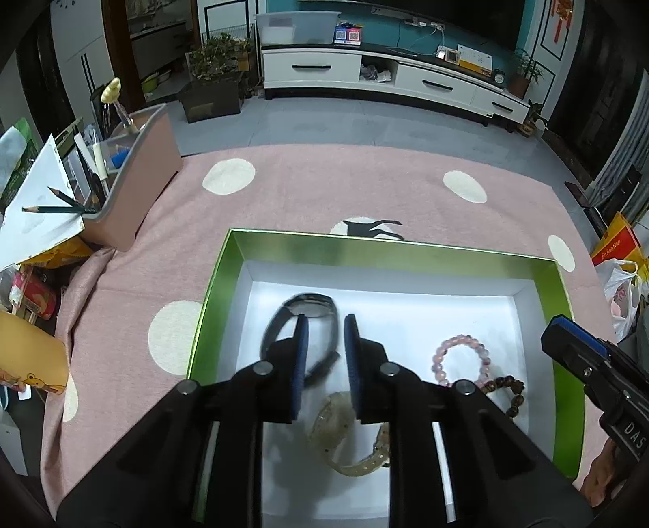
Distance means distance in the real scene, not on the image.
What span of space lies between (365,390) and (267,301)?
147 mm

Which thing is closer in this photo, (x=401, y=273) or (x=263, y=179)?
(x=401, y=273)

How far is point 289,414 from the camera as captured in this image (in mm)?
63

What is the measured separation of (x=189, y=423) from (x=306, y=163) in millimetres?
311

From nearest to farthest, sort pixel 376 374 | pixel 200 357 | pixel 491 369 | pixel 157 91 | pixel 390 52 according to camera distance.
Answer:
pixel 376 374, pixel 200 357, pixel 491 369, pixel 390 52, pixel 157 91

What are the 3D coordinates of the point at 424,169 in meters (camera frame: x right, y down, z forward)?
(0.143, -0.126, 0.320)

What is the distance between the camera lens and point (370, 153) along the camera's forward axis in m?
0.327

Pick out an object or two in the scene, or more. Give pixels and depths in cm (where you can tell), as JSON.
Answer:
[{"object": "green box", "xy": [566, 413]}, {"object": "black watch", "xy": [332, 323], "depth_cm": 19.4}]

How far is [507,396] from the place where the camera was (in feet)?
0.510

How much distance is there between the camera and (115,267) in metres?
0.212

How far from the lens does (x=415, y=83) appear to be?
126.2 centimetres

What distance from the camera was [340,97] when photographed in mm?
1416

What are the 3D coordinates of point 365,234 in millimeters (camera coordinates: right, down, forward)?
(41, -23, 251)

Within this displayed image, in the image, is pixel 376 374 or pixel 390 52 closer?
pixel 376 374

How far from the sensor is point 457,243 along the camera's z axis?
0.252m

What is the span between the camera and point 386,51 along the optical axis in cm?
111.7

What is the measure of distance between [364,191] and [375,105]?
148.7 centimetres

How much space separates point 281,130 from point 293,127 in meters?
0.071
